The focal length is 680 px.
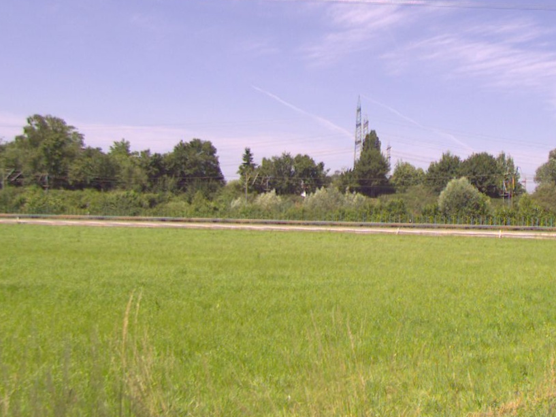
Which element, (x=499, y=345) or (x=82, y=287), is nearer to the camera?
(x=499, y=345)

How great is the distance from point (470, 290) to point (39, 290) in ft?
42.4

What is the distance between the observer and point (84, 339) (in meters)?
13.5

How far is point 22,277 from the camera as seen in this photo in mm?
23679

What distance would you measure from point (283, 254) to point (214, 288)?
686 inches

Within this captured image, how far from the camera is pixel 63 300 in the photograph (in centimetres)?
1831

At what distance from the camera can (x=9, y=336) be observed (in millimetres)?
13124

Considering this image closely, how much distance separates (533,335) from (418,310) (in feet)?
12.1

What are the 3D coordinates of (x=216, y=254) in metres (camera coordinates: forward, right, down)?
(37.44, -3.25, 2.43)

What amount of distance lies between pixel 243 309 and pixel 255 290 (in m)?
4.48

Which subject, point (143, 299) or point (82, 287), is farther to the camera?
point (82, 287)

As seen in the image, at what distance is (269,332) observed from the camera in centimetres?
1475

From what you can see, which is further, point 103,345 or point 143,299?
point 143,299

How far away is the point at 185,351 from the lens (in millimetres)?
12561

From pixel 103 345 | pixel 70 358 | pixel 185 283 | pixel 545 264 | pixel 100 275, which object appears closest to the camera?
pixel 70 358

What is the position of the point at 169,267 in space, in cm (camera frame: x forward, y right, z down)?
(2855, -437, 237)

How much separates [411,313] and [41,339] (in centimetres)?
881

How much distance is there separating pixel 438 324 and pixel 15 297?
442 inches

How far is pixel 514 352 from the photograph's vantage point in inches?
494

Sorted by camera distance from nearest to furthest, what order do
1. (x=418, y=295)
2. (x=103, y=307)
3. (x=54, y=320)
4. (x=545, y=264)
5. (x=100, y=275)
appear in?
(x=54, y=320) < (x=103, y=307) < (x=418, y=295) < (x=100, y=275) < (x=545, y=264)

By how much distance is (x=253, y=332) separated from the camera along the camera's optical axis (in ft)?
47.4

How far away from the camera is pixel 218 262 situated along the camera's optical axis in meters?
32.7

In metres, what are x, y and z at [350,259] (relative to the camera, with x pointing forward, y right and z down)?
(36.42, 3.97, 2.66)
